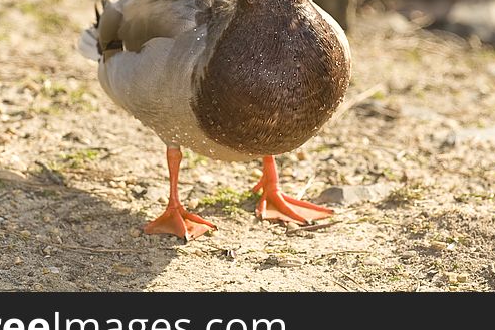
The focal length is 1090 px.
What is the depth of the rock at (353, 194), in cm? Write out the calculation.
Endpoints: (315, 198), (388, 193)
Real span ≈ 28.0 cm
Apparent span = √((388 − 315)² + (198 − 193)²) = 73 px
Depth = focal length × real span ÷ apparent span = 1090 × 28.0 ÷ 73 = 418.1 cm
